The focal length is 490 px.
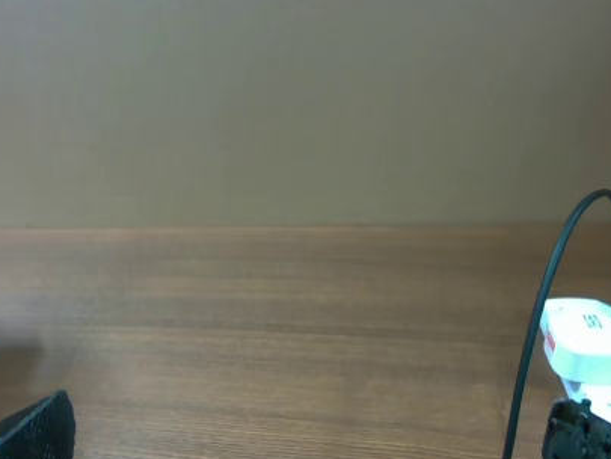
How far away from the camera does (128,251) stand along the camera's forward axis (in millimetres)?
616

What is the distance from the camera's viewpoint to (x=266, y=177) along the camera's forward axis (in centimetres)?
62.7

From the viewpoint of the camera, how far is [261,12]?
545 mm

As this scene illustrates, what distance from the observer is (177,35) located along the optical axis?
1.869 feet

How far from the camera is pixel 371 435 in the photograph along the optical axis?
318mm

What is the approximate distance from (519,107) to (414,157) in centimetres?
12.7

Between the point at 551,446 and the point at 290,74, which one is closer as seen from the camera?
the point at 551,446

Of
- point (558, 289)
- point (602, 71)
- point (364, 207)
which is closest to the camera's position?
point (558, 289)

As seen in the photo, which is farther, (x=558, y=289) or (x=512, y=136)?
(x=512, y=136)

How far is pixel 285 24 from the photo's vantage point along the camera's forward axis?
546 millimetres

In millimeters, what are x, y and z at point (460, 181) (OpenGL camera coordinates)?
(187, 57, -588)

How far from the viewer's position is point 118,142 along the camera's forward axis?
2.098ft

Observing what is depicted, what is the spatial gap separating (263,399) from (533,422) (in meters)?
0.19

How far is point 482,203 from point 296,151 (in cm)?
23.6

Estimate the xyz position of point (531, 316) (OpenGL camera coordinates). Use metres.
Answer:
(0.198, -0.076, -0.422)

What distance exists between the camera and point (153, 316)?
0.47 m

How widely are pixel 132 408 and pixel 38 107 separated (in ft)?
1.50

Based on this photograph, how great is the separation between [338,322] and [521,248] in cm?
24.2

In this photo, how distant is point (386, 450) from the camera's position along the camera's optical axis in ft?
1.01

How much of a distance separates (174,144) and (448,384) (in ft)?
1.46

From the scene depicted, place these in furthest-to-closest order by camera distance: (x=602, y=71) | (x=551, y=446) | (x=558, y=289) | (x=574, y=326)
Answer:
(x=602, y=71)
(x=558, y=289)
(x=574, y=326)
(x=551, y=446)

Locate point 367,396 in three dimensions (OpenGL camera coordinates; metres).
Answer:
(0.045, -0.121, -0.351)

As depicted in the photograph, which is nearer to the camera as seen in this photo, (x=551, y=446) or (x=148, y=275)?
(x=551, y=446)
